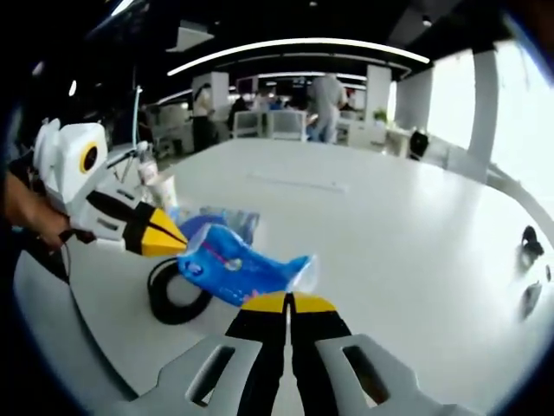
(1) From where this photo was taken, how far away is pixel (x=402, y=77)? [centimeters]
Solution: 367.2 centimeters
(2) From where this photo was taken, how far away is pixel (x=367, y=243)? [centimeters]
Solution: 30.7 centimeters
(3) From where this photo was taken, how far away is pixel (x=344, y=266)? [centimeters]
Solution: 26.5 centimeters
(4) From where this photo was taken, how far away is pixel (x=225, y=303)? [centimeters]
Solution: 21.0 centimeters
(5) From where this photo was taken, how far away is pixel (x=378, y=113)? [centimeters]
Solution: 281.6 centimeters
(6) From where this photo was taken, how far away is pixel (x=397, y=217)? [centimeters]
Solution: 37.3 centimeters
